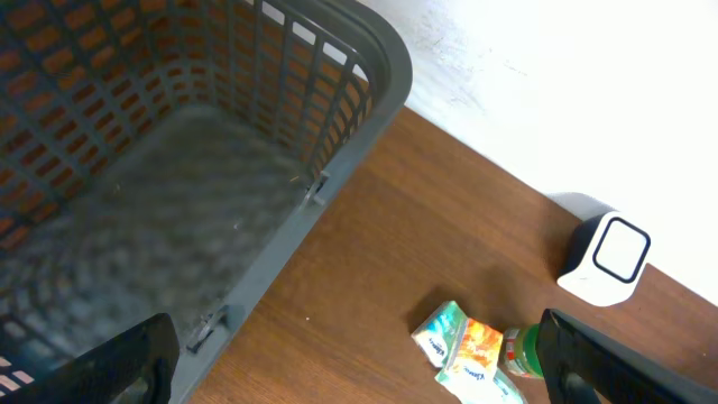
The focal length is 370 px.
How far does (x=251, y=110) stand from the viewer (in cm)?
48.1

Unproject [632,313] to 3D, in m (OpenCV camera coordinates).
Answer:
(0.447, 0.182, 0.593)

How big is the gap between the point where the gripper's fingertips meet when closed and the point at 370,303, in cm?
41.7

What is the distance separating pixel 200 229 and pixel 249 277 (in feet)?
0.91

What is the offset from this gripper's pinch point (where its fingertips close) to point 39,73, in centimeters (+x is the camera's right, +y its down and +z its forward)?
(-27.6, -14.6, 21.6)

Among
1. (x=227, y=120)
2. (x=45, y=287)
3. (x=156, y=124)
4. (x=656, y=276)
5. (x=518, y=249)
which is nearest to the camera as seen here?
(x=45, y=287)

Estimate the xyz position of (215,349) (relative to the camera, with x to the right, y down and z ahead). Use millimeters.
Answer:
(-76, 77, 190)

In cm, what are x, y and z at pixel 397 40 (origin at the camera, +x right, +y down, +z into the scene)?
(3.1, -13.4, 30.0)

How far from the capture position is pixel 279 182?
1.637 feet

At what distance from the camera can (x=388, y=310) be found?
1.644 ft

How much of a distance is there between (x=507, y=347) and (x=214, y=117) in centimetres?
51.2

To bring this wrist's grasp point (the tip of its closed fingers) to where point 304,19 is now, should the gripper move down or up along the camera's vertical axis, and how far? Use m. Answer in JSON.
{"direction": "up", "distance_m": 0.196}

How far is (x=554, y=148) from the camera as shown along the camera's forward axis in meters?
0.56

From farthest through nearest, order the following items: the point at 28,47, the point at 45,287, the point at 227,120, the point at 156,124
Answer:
the point at 227,120 > the point at 156,124 > the point at 45,287 > the point at 28,47

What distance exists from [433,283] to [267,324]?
0.24 m

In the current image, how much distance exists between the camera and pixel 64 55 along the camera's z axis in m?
0.32

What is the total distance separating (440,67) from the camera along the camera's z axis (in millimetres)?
552

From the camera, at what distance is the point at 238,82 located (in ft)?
1.48

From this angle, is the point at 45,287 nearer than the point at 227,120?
Yes

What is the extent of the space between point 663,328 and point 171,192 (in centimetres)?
78.6

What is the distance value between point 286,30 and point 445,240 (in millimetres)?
373

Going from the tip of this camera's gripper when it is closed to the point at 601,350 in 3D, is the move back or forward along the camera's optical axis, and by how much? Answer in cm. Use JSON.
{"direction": "back", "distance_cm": 2.3}

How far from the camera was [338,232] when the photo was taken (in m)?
0.53

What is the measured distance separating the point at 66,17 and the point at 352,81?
24.8 cm

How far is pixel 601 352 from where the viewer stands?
72 mm

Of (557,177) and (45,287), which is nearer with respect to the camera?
(45,287)

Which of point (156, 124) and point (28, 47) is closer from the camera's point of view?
point (28, 47)
